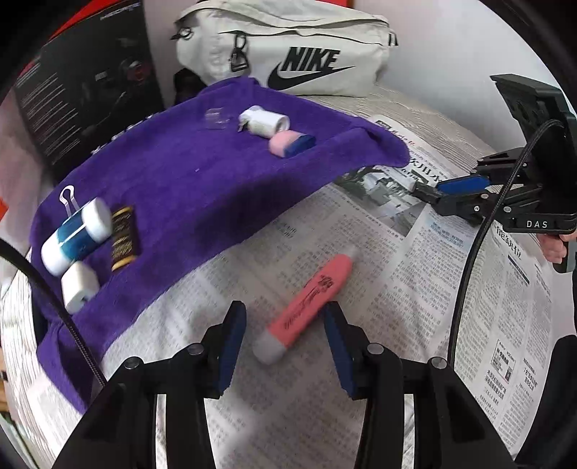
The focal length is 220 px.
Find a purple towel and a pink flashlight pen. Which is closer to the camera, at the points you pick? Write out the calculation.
Purple towel: pixel (201, 189), depth ≈ 17.2 cm
Pink flashlight pen: pixel (283, 331), depth ≈ 11.0 cm
Compare the depths: 11.0 < 17.2
Closer to the camera: pink flashlight pen
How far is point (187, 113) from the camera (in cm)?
22.4
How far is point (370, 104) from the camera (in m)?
0.300
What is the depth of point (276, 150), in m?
0.185
